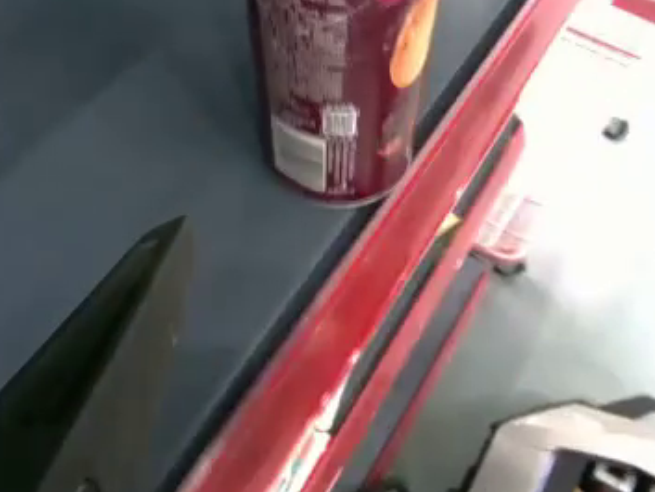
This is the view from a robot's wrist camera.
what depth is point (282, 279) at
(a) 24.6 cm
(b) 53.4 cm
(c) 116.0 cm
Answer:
(a) 24.6 cm
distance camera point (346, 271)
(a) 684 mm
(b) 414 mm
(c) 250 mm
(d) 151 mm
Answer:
(c) 250 mm
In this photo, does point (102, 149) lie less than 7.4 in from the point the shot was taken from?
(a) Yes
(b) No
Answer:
(b) No
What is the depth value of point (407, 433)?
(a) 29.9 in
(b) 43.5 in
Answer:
(b) 43.5 in
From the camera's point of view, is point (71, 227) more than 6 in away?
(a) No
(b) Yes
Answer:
(b) Yes
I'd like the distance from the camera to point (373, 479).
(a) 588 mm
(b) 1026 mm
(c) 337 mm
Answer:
(b) 1026 mm
